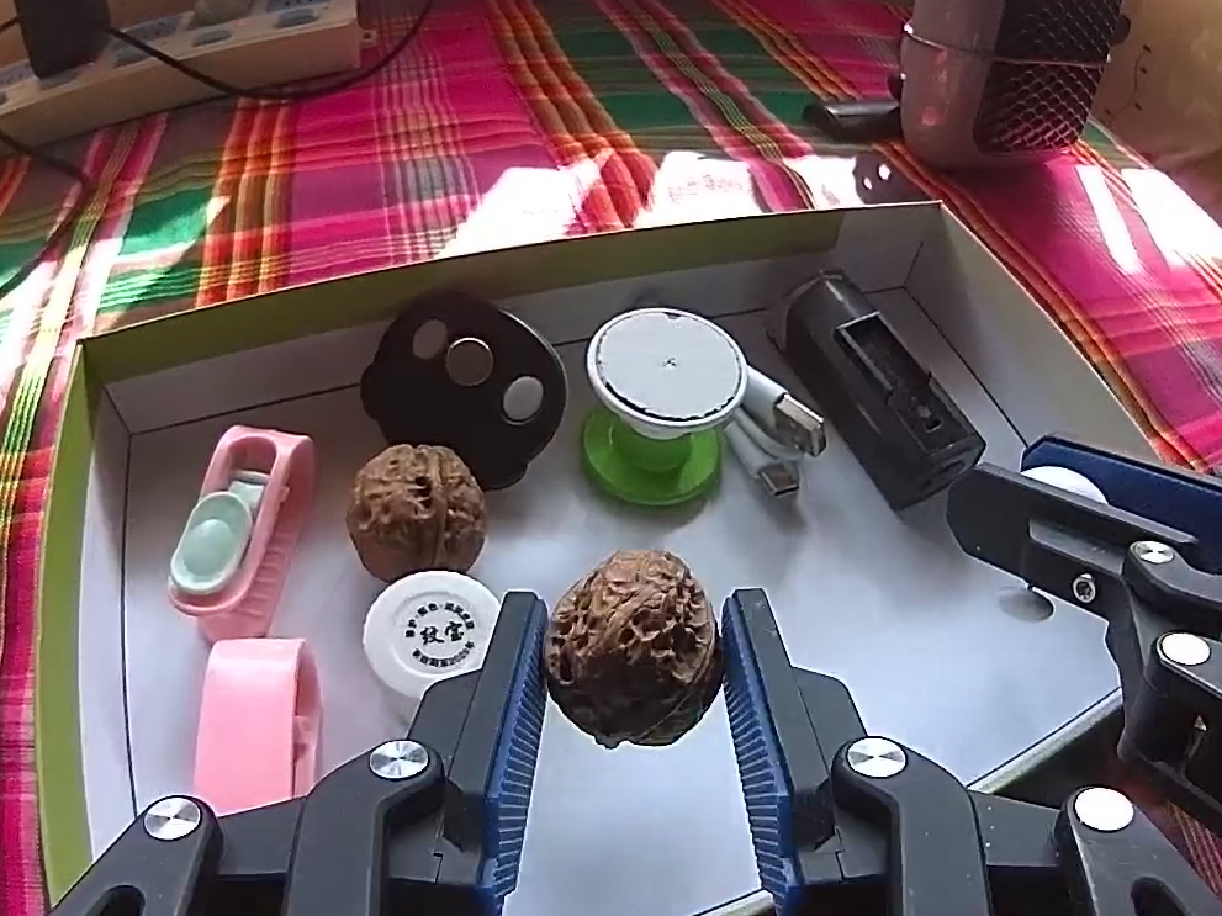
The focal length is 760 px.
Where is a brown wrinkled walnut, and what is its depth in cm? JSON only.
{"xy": [631, 668], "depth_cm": 10.1}
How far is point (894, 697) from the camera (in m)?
0.147
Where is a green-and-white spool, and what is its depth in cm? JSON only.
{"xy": [661, 401], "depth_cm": 15.0}
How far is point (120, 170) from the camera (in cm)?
24.8
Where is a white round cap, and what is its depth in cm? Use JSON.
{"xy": [430, 631], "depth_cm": 12.7}
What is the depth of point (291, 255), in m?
0.216
